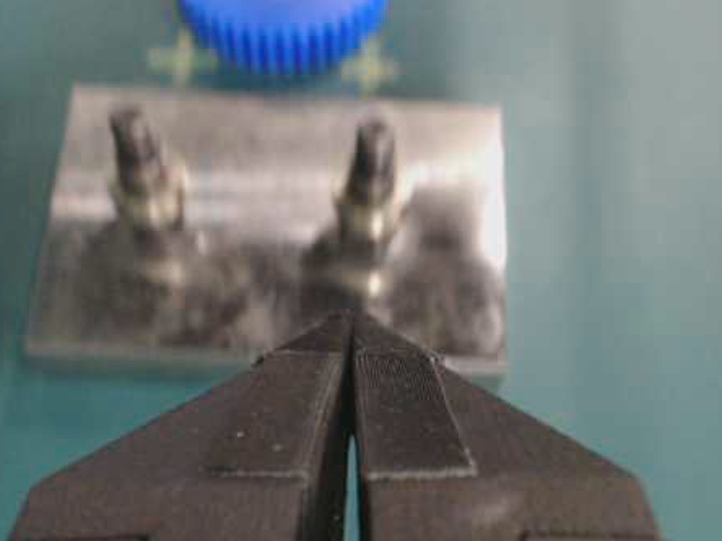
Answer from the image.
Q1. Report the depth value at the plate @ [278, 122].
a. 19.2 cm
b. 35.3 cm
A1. b

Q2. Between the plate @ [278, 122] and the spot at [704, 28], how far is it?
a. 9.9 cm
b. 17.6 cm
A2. b

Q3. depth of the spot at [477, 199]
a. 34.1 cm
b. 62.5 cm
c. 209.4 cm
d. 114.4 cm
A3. a

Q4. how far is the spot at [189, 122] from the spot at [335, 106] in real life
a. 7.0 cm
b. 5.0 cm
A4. b

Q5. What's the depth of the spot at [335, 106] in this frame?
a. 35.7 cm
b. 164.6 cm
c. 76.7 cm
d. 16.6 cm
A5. a

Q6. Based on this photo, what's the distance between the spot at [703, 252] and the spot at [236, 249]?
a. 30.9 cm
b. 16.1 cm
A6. b

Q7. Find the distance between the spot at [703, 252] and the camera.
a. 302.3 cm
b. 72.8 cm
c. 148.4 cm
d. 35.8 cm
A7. d

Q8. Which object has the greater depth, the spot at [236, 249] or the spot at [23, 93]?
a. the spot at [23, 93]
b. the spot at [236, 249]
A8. a

